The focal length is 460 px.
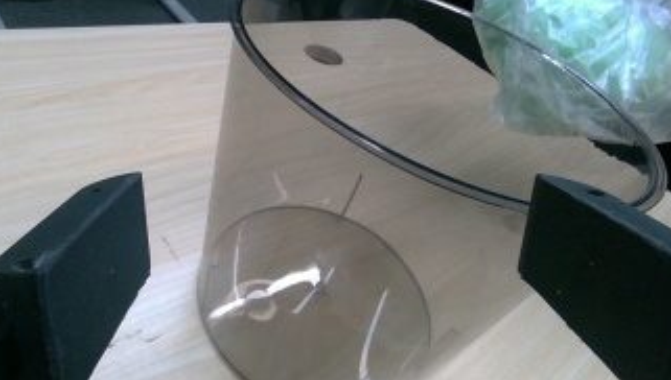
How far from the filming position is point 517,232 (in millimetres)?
124

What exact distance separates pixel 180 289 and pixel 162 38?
29.5 cm

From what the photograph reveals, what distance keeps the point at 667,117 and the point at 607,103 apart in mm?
141

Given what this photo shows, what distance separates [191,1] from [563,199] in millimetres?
2391

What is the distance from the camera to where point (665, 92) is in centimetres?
29.3

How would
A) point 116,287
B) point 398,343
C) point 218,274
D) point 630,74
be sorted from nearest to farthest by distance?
point 116,287
point 398,343
point 218,274
point 630,74

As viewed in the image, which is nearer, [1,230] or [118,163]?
[1,230]

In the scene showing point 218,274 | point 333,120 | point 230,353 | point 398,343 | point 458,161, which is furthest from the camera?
point 458,161

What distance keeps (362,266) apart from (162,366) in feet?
0.42

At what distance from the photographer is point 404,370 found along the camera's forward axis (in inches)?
7.41

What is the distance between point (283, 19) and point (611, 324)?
16.9cm

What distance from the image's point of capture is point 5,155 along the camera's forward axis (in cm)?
26.6

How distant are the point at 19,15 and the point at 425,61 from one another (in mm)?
1938

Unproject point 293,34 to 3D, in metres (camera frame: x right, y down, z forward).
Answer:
(-0.020, -0.073, 0.208)

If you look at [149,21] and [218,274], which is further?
[149,21]

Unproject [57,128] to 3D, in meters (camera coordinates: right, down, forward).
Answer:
(-0.194, -0.043, 0.298)

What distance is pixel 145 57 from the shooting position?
401mm

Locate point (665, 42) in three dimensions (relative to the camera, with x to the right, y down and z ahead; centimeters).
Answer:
(20.0, -9.0, 28.9)

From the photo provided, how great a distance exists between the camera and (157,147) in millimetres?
318

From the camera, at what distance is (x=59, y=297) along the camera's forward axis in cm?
6.1

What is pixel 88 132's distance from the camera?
0.30 meters

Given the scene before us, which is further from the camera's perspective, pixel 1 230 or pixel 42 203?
pixel 42 203

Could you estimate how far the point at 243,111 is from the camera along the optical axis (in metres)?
0.14
